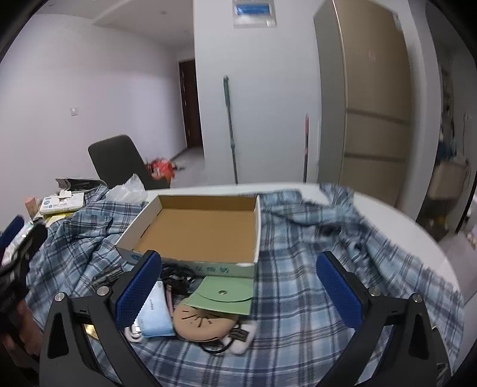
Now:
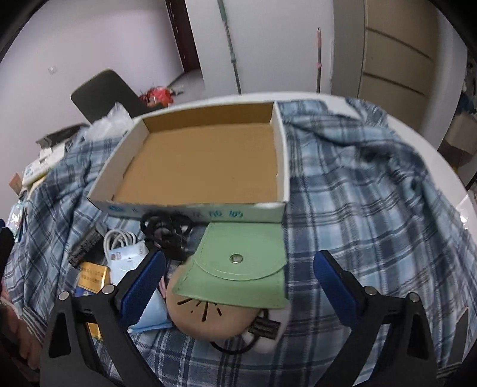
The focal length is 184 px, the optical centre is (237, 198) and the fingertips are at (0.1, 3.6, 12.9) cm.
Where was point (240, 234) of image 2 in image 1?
[226, 282]
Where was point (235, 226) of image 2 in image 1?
[223, 278]
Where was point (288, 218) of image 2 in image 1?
[260, 276]
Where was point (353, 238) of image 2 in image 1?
[305, 287]
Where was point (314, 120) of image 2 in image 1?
[286, 209]
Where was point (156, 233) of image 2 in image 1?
[169, 277]
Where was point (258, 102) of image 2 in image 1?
[247, 195]
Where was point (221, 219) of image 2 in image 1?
[214, 274]
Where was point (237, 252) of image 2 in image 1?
[223, 289]
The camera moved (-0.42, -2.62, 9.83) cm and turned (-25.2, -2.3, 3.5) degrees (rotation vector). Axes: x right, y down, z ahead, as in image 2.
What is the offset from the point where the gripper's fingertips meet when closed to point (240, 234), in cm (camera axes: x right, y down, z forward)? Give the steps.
In image 1: (226, 282)
Lens distortion: too large to triangulate
Estimated depth: about 15.8 cm
Right of the camera = (x - centre x) * depth / focal length = (240 - 237) * 15.8 / 184 = 0.3 cm
Down from the camera = (y - centre y) * depth / focal length = (234 - 198) * 15.8 / 184 = 3.1 cm
Offset = (right, down, depth) - fingertips = (0.3, 3.1, 15.8) - (0.1, 3.6, 12.9) = (0.2, -0.5, 2.9) cm
Between the fingers? no
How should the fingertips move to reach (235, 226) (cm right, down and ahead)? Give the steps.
In image 1: (223, 278)
Lens distortion: too large to triangulate
Estimated depth: about 17.1 cm
Right of the camera = (x - centre x) * depth / focal length = (235 - 237) * 17.1 / 184 = -0.2 cm
Down from the camera = (y - centre y) * depth / focal length = (226 - 198) * 17.1 / 184 = 2.6 cm
Offset = (right, down, depth) - fingertips = (-0.2, 2.6, 17.1) - (0.1, 3.6, 12.9) = (-0.3, -1.0, 4.2) cm
Between the fingers? no
